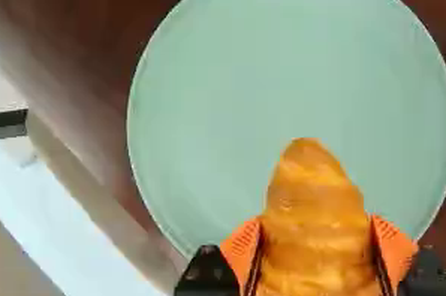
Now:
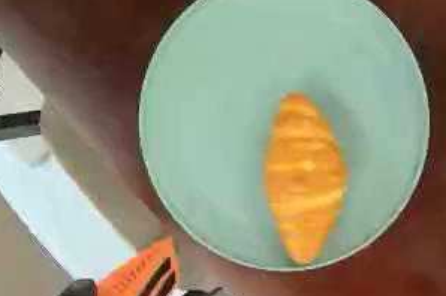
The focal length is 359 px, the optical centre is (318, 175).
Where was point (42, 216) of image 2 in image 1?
[35, 217]
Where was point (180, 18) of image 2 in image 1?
[173, 12]
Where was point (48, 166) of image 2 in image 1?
[38, 168]
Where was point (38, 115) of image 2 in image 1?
[23, 115]
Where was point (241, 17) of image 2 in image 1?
[243, 11]
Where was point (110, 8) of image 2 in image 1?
[95, 0]
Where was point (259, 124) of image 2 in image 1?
[263, 133]
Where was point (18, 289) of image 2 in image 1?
out of view
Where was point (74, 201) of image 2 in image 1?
[68, 202]
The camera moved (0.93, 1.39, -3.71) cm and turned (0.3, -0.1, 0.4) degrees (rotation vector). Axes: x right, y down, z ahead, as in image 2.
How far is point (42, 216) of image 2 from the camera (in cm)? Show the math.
Match in image 1: (35, 217)
Lens distortion: small
Corrected for the turn = (35, 217) rotated by (-0.3, 0.1, -0.4) degrees = (36, 221)
Parallax in x = 36 - 42 = -6 px, too small to triangulate
Estimated depth ≈ 122.6 cm
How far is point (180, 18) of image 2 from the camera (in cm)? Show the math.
Match in image 1: (173, 12)
Lens distortion: small
Corrected for the turn = (173, 12) rotated by (-0.3, 0.1, -0.4) degrees = (173, 15)
Parallax in x = 173 - 180 = -7 px, too small to triangulate
Estimated depth ≈ 31.5 cm
